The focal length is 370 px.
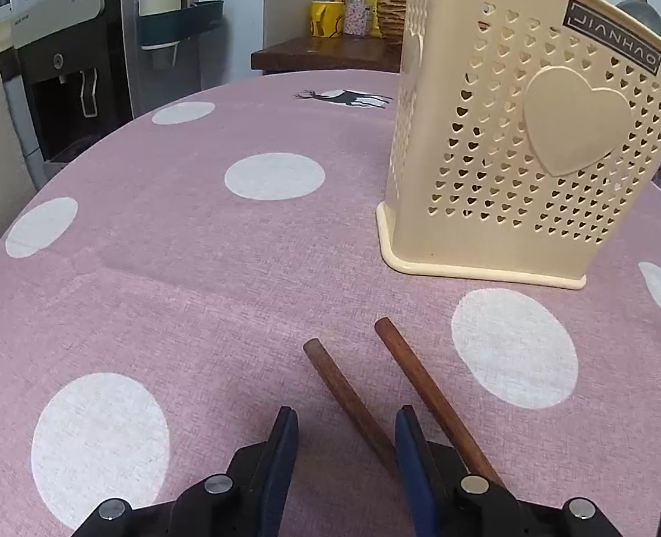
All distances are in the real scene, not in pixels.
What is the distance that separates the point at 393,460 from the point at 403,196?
0.362 ft

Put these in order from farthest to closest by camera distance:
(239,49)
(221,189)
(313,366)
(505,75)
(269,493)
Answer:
(239,49) → (221,189) → (313,366) → (505,75) → (269,493)

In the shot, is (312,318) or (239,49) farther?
(239,49)

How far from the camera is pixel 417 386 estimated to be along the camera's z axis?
0.443ft

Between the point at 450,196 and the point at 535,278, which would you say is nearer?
the point at 450,196

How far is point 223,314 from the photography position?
15.7 centimetres

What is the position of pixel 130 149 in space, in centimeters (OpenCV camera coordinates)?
(-18.2, -11.5, 28.6)

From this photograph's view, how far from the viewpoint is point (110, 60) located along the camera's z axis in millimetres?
465

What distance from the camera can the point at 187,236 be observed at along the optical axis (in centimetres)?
19.6

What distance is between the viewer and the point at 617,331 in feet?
0.532

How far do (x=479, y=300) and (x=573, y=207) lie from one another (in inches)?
2.71

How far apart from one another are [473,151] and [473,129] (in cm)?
1.0

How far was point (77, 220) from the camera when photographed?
21.1 centimetres

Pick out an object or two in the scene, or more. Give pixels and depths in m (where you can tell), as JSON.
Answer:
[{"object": "water dispenser", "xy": [66, 73]}, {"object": "cream perforated utensil holder", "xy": [540, 163], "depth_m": 0.133}]

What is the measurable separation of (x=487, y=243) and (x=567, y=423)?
3.71 inches

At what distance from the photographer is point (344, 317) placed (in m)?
0.160

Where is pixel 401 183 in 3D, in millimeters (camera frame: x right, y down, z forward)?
(31, -38, 158)

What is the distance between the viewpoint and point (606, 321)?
6.61 inches
